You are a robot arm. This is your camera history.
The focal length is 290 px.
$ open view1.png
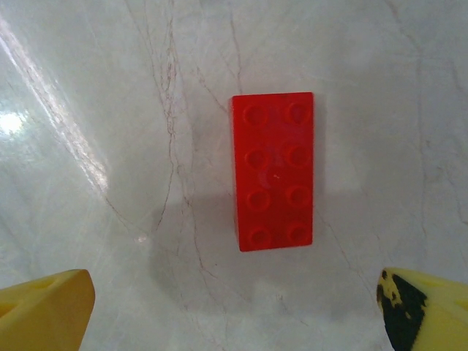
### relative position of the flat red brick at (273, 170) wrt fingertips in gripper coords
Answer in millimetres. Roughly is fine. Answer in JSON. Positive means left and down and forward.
{"left_mm": -15, "down_mm": -25, "forward_mm": 35}

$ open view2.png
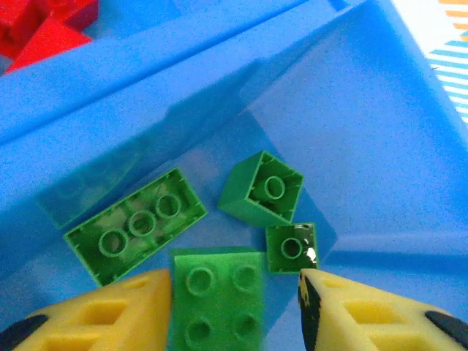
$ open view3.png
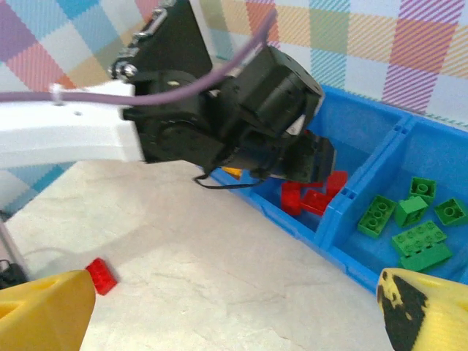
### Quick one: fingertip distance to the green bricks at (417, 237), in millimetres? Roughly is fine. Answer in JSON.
{"result_mm": 417}

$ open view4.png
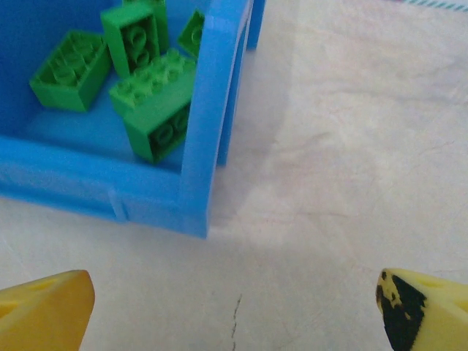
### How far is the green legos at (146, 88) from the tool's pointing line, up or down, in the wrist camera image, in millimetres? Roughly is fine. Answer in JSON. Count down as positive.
{"down_mm": -40}

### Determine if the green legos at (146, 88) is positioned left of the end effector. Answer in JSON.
{"result": true}

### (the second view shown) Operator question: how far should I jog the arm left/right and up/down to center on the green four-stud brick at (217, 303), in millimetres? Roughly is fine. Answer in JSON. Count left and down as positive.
{"left_mm": 6, "down_mm": 5}

